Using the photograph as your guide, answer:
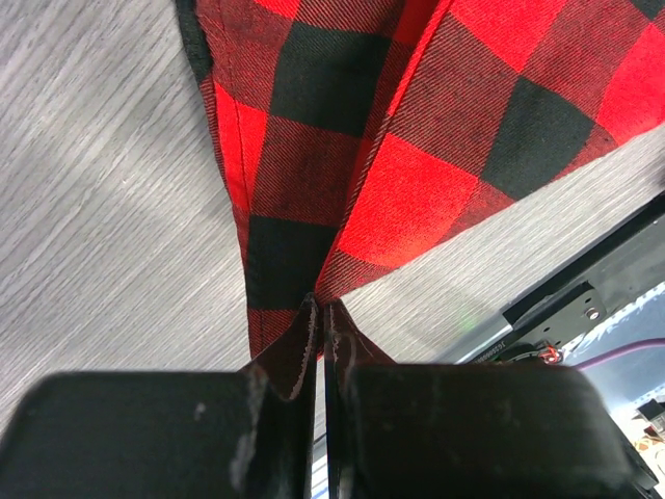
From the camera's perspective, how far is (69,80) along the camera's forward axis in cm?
12.9

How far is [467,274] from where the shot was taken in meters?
0.271

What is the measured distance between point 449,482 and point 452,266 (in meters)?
0.240

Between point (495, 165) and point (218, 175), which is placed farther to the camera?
point (218, 175)

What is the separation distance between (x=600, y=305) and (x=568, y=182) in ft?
0.579

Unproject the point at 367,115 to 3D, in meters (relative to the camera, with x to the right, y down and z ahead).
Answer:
(0.013, -0.052, 0.155)

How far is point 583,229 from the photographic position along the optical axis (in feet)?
0.922

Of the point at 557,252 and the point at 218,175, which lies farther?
the point at 557,252

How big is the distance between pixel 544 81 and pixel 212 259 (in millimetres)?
156

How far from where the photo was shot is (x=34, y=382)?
208mm

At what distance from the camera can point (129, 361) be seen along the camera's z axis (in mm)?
221

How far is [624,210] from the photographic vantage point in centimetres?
28.2

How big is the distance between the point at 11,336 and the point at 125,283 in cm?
5.7

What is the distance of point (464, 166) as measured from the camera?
14.0cm

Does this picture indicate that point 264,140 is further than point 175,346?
No

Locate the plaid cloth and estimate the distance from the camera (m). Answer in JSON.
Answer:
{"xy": [343, 156], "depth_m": 0.159}

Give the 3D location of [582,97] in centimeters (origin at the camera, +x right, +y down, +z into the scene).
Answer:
(9.3, -5.8, 15.1)

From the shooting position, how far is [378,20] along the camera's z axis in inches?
5.47
